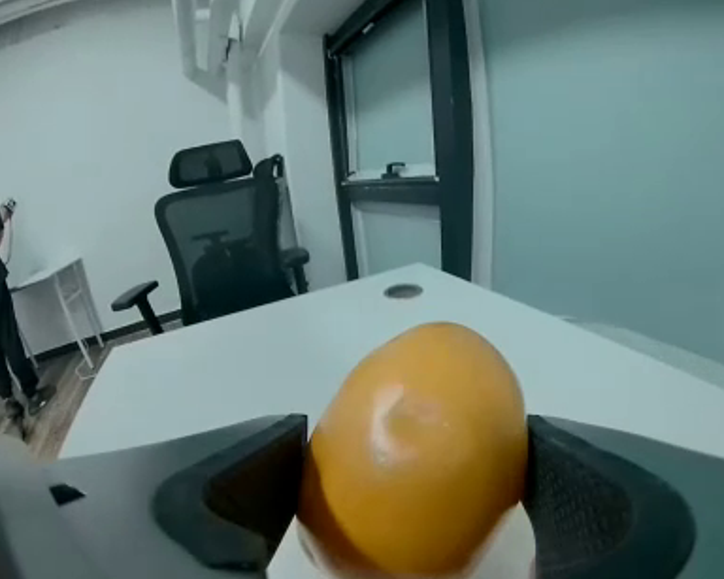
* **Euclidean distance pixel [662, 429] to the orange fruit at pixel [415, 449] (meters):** 0.285
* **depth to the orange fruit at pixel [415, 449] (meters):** 0.065
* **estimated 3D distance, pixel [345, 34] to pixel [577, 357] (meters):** 1.656
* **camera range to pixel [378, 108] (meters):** 1.236
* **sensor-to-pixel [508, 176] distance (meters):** 0.758
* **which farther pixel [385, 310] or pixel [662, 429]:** pixel [385, 310]
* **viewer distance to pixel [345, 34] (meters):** 1.149
